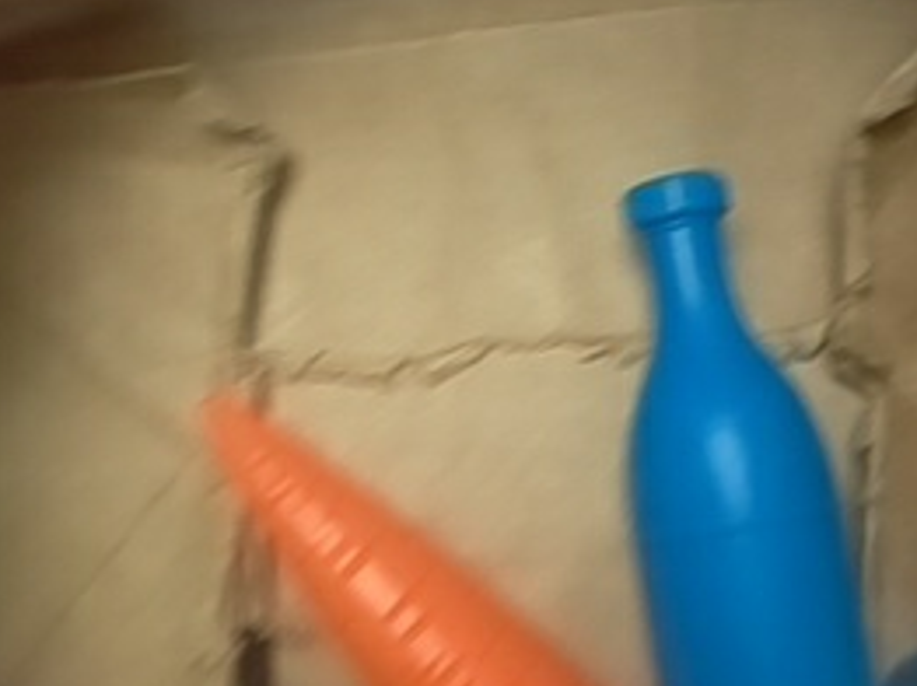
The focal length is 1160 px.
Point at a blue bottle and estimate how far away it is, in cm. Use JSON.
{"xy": [733, 498], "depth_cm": 17.5}
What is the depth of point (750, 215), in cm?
20.7
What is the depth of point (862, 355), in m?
0.198
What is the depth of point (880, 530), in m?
0.196
